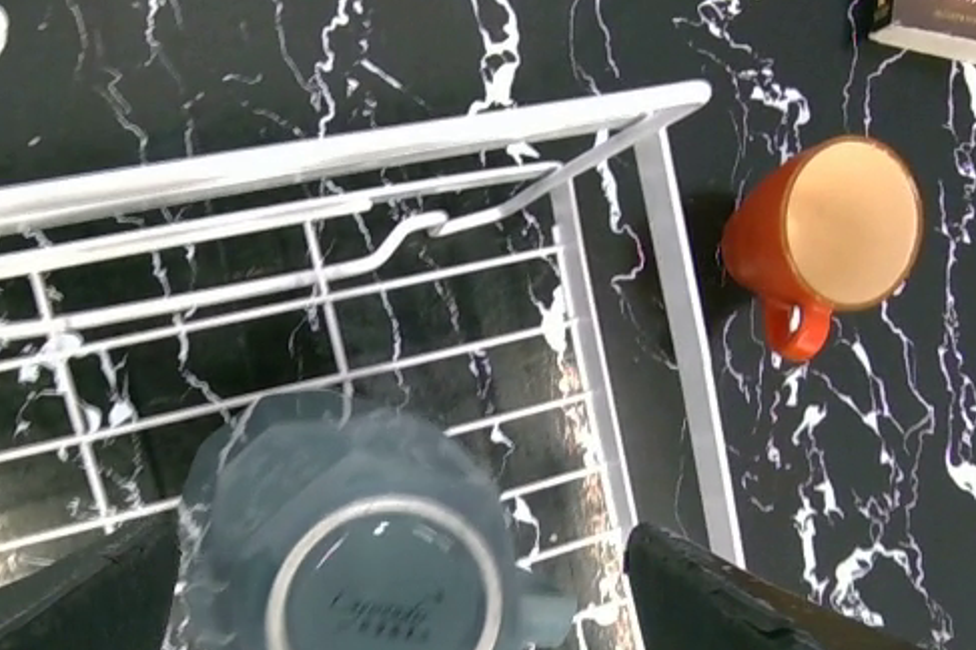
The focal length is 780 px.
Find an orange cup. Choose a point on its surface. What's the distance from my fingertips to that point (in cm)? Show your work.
Where the fingertips would meet: at (405, 540), depth ≈ 14.9 cm
Orange cup: at (824, 235), depth ≈ 29.0 cm
Ahead = object depth − fingertip depth = 29.0 − 14.9 = 14.1 cm
Right of the fingertips ≈ 15.5 cm
Down from the fingertips ≈ -9.5 cm
Total distance = √(ahead² + right² + down²) = √(14.1² + 15.5² + (-9.5)²) = 23.0 cm
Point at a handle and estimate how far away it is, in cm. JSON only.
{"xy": [798, 346], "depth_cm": 30.0}
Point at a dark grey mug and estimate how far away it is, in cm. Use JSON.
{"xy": [357, 590], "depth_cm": 15.2}
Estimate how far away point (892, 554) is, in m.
0.38
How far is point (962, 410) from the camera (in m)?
0.38
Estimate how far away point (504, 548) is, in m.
0.16
